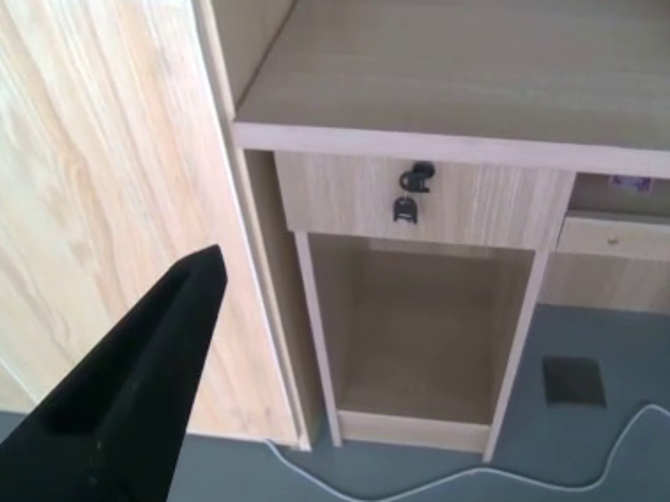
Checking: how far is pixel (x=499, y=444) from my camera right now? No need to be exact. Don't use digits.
ninety-two centimetres
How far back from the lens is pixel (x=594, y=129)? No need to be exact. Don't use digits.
forty-seven centimetres
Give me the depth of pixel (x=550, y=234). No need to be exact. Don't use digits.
fifty-three centimetres
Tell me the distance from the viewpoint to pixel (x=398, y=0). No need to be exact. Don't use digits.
sixty-three centimetres
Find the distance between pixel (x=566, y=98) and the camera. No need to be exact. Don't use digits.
fifty centimetres
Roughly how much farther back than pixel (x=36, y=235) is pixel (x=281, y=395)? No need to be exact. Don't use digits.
fifteen centimetres
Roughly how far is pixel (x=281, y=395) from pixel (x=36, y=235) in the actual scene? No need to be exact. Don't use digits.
thirty-four centimetres
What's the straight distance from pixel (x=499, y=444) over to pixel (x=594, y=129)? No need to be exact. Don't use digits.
sixty-one centimetres
